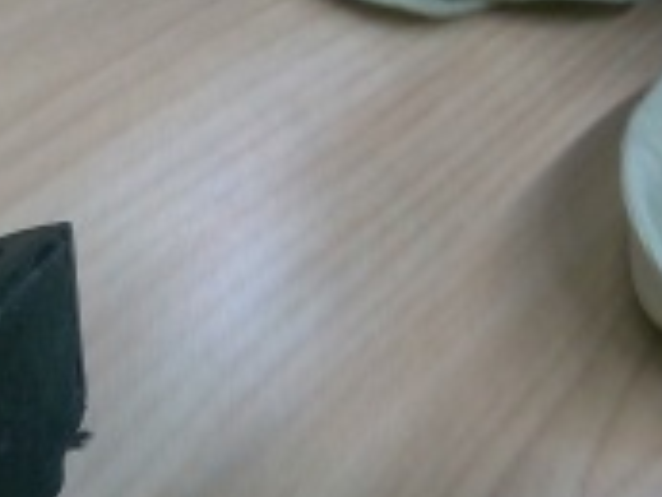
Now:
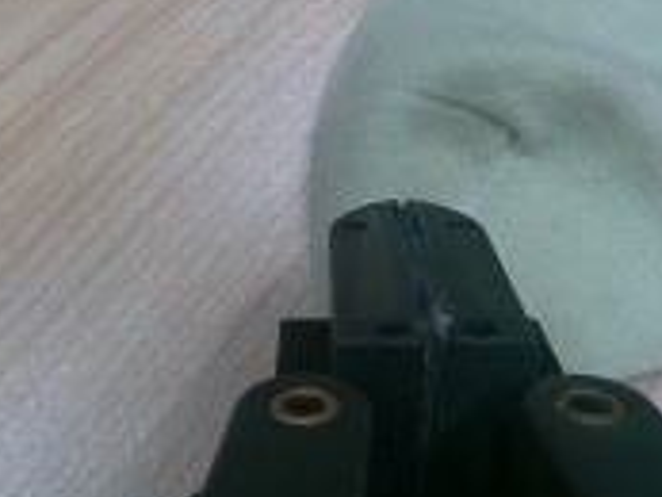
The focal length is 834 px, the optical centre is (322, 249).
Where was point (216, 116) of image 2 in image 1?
out of view
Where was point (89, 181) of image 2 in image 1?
out of view
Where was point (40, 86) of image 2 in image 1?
out of view
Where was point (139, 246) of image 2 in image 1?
out of view
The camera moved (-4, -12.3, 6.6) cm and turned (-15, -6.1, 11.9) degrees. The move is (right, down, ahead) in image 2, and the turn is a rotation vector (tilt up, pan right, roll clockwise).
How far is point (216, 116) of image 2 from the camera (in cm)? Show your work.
Match in image 1: out of view, so can't triangulate
Depth by eye ~ 12.7 cm
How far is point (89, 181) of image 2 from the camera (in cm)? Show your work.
Match in image 1: out of view, so can't triangulate
Depth by eye ~ 12.3 cm
